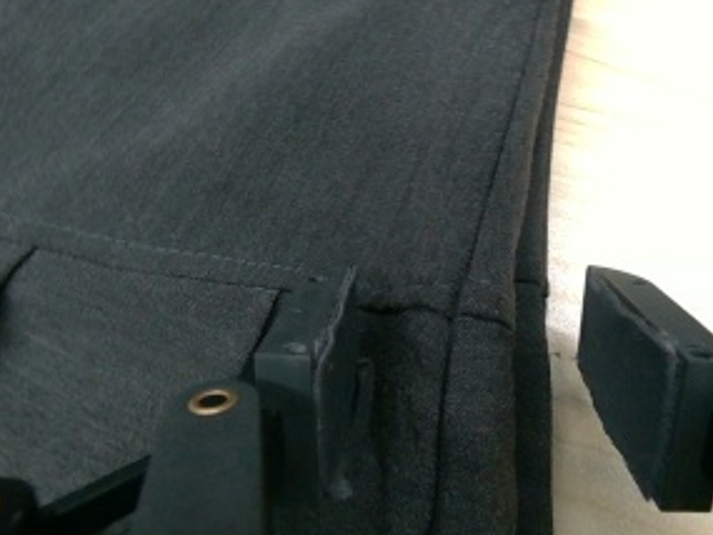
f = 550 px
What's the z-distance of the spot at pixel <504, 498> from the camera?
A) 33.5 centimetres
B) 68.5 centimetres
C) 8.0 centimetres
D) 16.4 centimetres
C)

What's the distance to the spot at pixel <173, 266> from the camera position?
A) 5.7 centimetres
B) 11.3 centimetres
B)

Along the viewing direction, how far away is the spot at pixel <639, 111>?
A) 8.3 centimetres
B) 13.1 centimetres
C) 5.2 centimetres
B)

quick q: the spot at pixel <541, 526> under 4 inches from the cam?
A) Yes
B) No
A)

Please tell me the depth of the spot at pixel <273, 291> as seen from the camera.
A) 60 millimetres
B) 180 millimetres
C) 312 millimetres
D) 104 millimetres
D)

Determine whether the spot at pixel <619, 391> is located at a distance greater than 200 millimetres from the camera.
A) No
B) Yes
A)

